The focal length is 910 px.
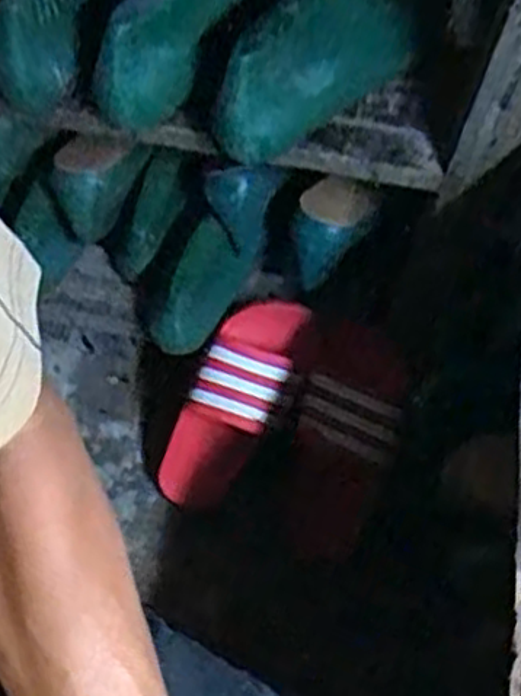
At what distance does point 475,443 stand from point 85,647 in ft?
1.895

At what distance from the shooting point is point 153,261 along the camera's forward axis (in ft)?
3.151

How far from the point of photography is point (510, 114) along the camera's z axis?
749 mm

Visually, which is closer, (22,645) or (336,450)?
(22,645)

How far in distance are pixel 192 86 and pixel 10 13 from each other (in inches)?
6.06

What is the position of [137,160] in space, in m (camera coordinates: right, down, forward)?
(-0.119, -0.172, 0.923)

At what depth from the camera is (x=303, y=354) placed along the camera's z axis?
0.990m

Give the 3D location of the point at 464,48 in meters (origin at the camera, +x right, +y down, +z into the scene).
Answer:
(0.188, -0.267, 0.926)

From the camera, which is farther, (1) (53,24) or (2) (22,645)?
(1) (53,24)

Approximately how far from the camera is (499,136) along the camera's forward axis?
0.772m

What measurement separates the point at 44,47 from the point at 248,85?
169mm

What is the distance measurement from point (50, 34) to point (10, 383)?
500mm

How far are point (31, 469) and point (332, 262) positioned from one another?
61.8cm

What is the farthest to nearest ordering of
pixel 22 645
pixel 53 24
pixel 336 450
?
pixel 336 450, pixel 53 24, pixel 22 645

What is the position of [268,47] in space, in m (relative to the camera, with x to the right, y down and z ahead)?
(0.005, -0.218, 0.743)

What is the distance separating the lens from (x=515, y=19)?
706mm

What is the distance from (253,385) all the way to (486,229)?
312 millimetres

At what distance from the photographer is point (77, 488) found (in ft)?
1.192

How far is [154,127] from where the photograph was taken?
78.9cm

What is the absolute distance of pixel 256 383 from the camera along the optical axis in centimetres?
97.4

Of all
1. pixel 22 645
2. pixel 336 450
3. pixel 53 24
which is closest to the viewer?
pixel 22 645

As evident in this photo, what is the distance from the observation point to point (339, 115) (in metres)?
0.835
